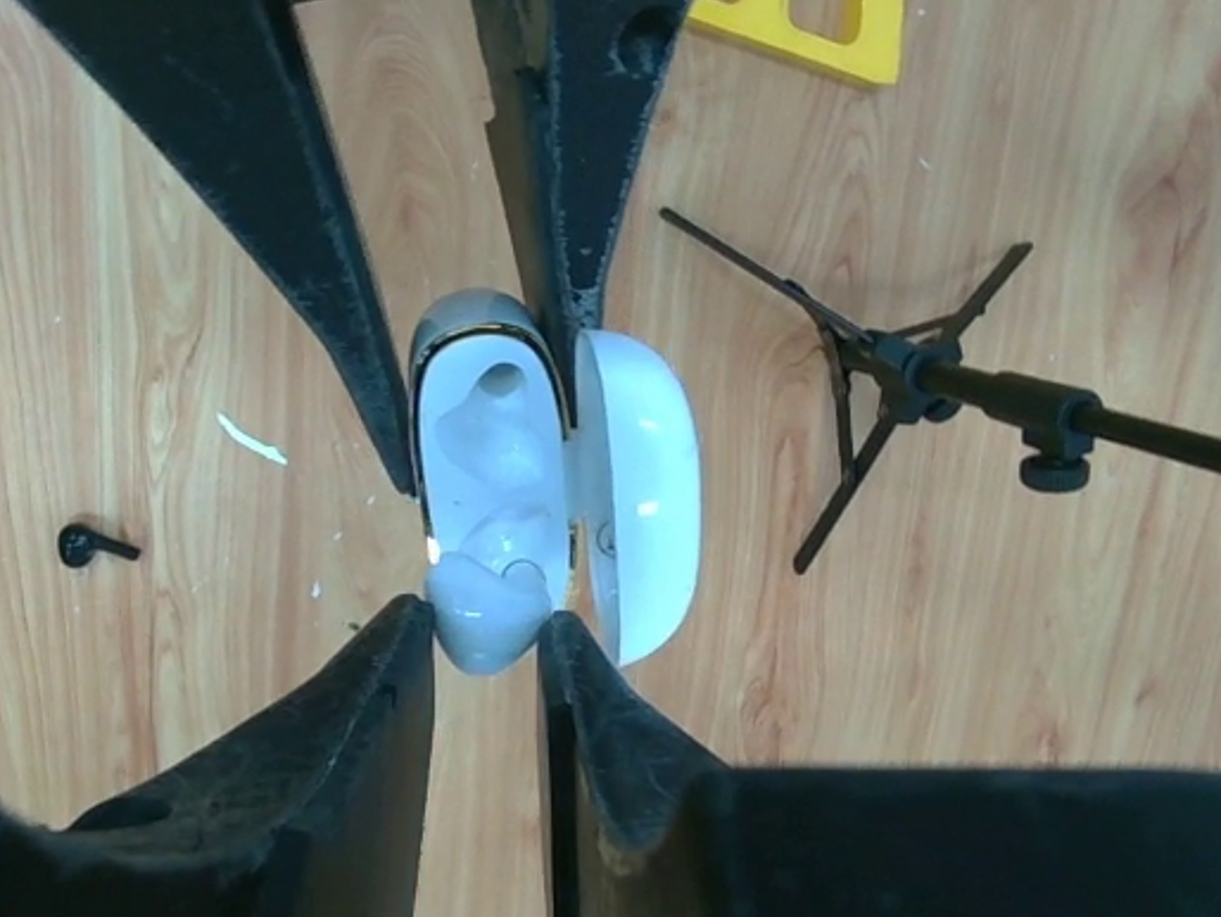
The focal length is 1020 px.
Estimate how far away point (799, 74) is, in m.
0.439
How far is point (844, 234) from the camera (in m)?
0.465
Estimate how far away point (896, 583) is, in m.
0.526
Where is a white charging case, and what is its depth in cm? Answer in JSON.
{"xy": [538, 485], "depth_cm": 15.3}
